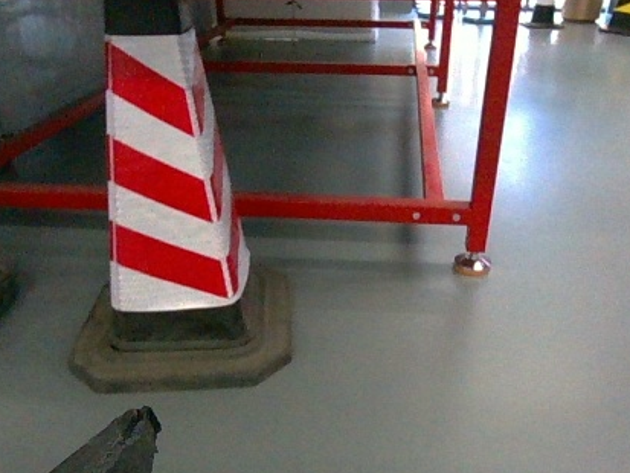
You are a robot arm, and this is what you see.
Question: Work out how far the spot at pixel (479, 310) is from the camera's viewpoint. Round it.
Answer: About 116 centimetres.

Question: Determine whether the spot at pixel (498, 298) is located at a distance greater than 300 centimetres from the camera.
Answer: Nope

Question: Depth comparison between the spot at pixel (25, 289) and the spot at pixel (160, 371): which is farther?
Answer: The spot at pixel (25, 289).

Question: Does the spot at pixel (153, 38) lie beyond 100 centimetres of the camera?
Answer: Nope

